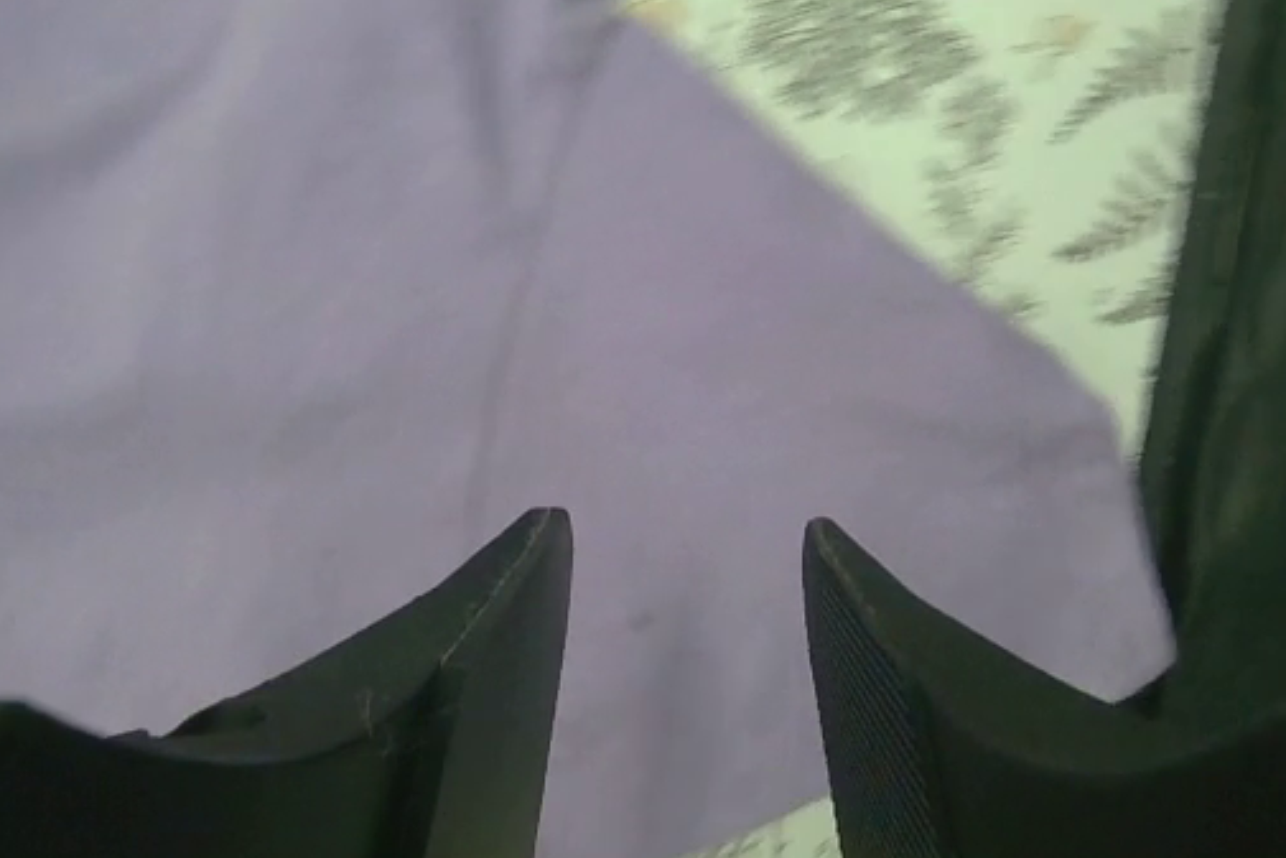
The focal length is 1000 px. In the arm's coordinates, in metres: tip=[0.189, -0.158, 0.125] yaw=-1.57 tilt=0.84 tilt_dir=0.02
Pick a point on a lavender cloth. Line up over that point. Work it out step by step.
Lavender cloth: pixel (319, 250)
Going straight down, the gripper lands at: (695, 470)
Error right in the picture ≈ -0.098 m
Error up in the picture ≈ 0.057 m
Picture right, in the arm's axes = (cos(yaw), sin(yaw)) = (cos(-1.57), sin(-1.57)) = (0.001, -1.000)
Picture up, in the arm's axes = (-sin(yaw), cos(yaw)) = (1.000, 0.001)
Move = error right × picture right + error up × picture up = -0.098 × (0.001, -1.000) + 0.057 × (1.000, 0.001) = (0.057, 0.098) m
Goal = tip + move = (0.189, -0.158) + (0.057, 0.098) = (0.246, -0.060) m
Distance to move = √(0.057² + 0.098²) = 0.113 m
Already lined up (within 0.02 m)? 0.113 ≥ 0.02, so no
